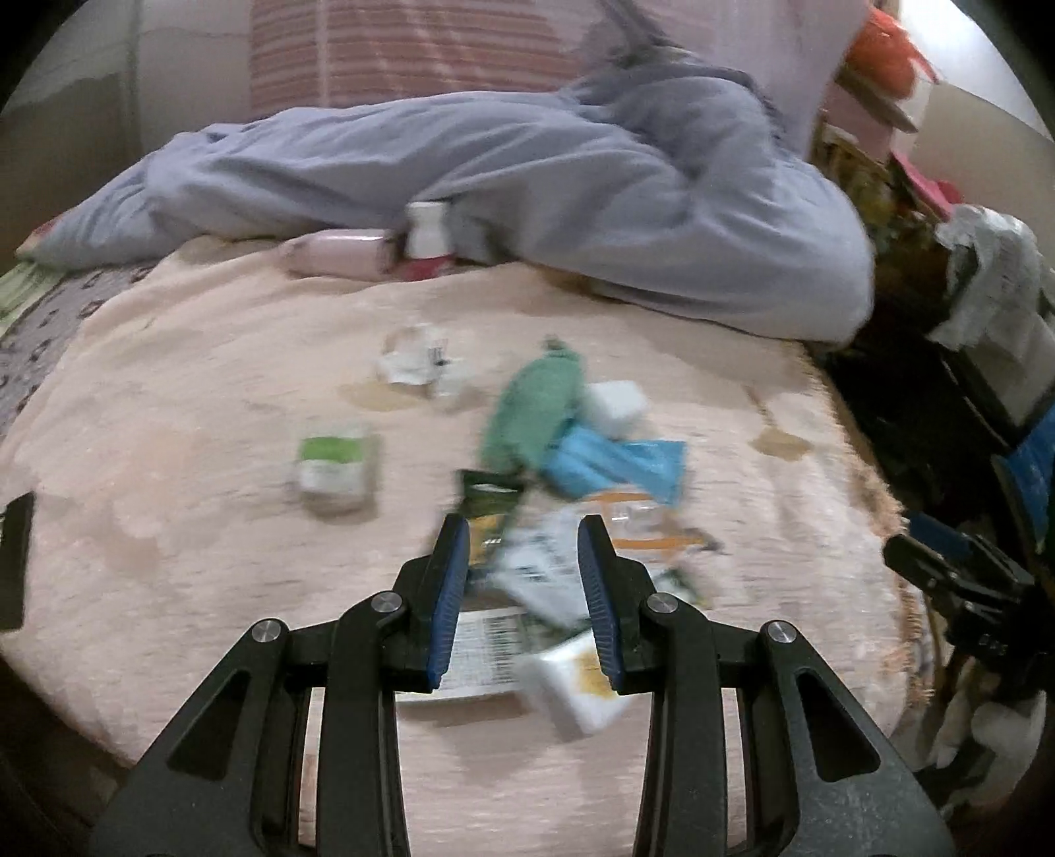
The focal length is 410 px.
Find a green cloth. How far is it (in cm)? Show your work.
Pixel: (535, 409)
Opposite edges: (503, 389), (562, 436)
Span in pixels = sqrt((562 - 503)**2 + (436 - 389)**2) = 75 px
Actual span ~ 5.8 cm
Depth = focal length * actual span / span in pixels = 410 * 5.8 / 75 = 31.7 cm
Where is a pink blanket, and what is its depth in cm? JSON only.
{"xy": [198, 429], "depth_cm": 28.4}
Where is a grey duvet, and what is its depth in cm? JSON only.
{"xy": [528, 185], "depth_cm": 36.2}
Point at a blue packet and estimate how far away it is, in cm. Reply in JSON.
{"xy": [614, 465], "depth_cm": 29.7}
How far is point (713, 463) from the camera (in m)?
0.328
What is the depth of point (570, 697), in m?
0.146
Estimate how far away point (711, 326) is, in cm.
40.8
